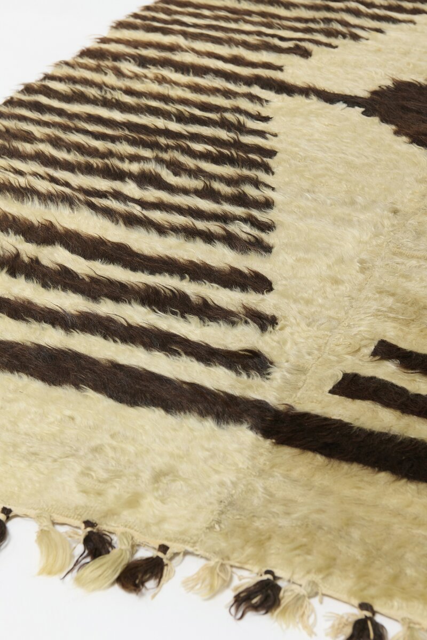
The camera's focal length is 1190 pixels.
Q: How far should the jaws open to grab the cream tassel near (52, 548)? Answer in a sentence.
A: I'd put it at 0.04 m.
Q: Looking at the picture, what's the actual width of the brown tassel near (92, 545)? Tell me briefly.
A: About 0.03 m, judging by the image.
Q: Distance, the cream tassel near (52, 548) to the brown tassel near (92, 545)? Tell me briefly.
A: Estimated: 0.05 m.
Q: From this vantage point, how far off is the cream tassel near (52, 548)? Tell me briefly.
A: 1.39 m or so.
